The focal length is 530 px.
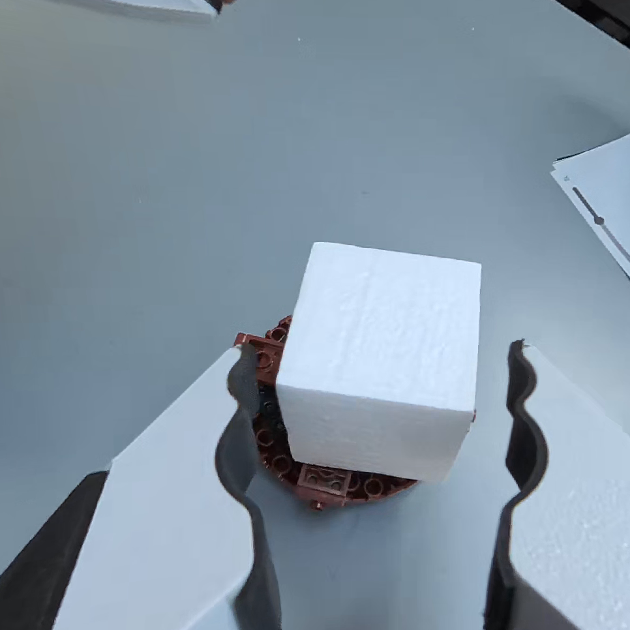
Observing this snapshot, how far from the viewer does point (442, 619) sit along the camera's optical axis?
155 mm

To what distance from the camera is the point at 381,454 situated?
0.478ft

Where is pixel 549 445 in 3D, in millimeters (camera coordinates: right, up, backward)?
(43, -24, -88)

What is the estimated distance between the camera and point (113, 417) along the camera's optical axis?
19.9 centimetres

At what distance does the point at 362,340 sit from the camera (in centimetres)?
13.5

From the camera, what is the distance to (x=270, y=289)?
0.751 feet

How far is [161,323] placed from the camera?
221 millimetres

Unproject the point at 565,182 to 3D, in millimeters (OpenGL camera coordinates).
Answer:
(129, 65, -262)

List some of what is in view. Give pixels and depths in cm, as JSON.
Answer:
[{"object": "cube", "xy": [387, 346], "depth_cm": 13.3}]

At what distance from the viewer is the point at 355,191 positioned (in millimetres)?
259

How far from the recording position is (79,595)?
0.229ft
